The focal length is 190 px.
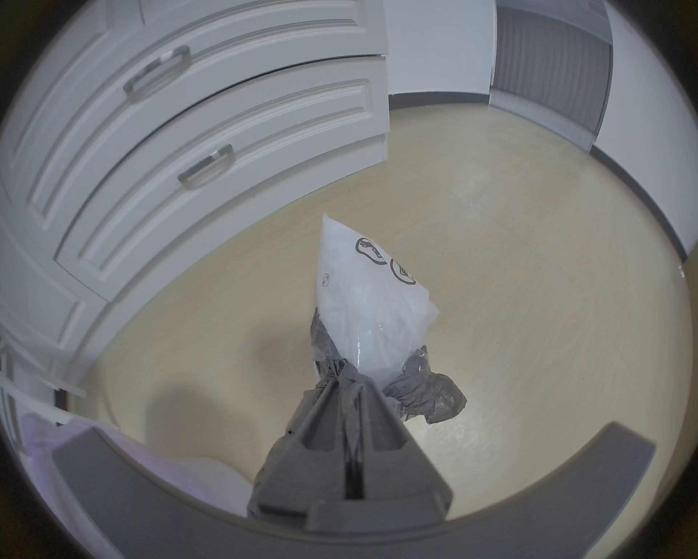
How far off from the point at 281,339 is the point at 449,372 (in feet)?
0.71

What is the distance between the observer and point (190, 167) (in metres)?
0.23

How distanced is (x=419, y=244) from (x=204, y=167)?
391 mm

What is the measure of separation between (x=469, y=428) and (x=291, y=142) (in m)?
0.51

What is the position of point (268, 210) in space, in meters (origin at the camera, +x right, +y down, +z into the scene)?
(-0.180, -0.156, 0.389)

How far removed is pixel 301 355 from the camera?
0.749 feet

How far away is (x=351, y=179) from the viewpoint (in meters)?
0.42

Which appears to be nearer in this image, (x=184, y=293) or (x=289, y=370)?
(x=289, y=370)

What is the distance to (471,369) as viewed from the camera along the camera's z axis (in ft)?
0.61

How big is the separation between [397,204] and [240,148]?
311mm

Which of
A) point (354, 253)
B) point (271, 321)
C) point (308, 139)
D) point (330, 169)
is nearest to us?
point (354, 253)

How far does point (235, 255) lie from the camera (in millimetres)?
348

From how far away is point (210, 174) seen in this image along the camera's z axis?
0.852 feet

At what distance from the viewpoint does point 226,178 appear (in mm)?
283

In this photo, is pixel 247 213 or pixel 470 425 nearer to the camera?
pixel 470 425

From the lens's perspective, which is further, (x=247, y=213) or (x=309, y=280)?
(x=247, y=213)

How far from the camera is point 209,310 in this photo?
28.9 cm

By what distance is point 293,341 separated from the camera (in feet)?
0.79

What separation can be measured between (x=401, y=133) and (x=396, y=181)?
37.7cm

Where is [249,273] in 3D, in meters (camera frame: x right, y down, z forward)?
(-0.179, -0.013, 0.316)

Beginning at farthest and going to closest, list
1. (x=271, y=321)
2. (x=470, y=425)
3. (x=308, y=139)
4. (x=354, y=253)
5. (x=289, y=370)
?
1. (x=308, y=139)
2. (x=271, y=321)
3. (x=289, y=370)
4. (x=470, y=425)
5. (x=354, y=253)

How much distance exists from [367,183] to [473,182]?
25.4 centimetres

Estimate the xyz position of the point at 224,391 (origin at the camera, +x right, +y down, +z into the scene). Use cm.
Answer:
(-17.5, 15.7, 21.3)
